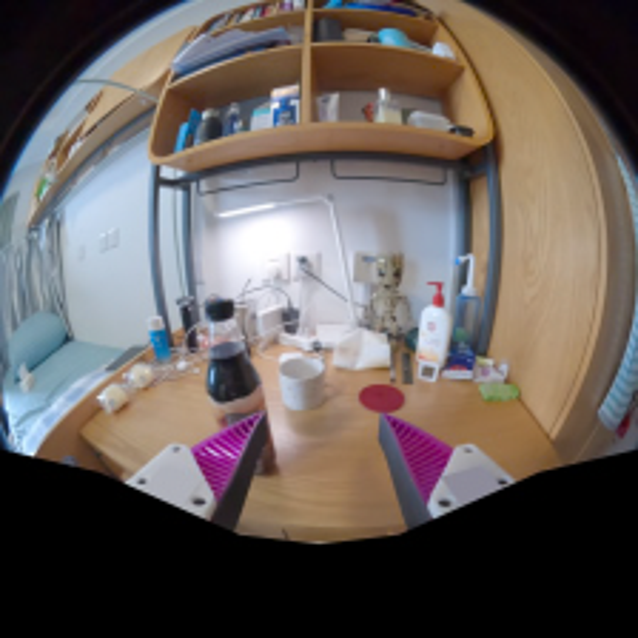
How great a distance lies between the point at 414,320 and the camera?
0.753 m

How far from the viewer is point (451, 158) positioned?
1.537ft

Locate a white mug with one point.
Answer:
[303,380]

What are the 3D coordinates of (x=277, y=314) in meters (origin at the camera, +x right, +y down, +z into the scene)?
(-0.119, -0.008, 0.685)

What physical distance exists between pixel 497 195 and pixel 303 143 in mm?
462

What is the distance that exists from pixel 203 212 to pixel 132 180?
19.35 inches

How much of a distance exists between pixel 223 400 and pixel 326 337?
0.464 meters

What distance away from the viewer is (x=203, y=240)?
74.5 cm

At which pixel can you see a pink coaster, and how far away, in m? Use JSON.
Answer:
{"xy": [383, 400], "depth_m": 0.439}

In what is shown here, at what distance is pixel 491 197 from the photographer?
16.46 inches

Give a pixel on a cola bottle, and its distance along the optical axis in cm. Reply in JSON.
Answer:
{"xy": [229, 365], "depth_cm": 22.5}

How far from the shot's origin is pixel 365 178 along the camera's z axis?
528 millimetres

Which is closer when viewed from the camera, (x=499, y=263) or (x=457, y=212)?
(x=499, y=263)

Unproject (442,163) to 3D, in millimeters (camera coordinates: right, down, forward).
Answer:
(308, -387, 478)

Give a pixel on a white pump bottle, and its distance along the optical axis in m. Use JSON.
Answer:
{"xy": [434, 334], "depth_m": 0.503}

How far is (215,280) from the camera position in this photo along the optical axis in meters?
0.783

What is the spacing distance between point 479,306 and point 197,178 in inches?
33.01

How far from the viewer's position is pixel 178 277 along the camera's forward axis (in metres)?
0.810

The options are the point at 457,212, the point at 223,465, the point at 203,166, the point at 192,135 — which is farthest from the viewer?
the point at 457,212

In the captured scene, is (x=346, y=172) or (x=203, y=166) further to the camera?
(x=346, y=172)

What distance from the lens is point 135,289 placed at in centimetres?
86.5
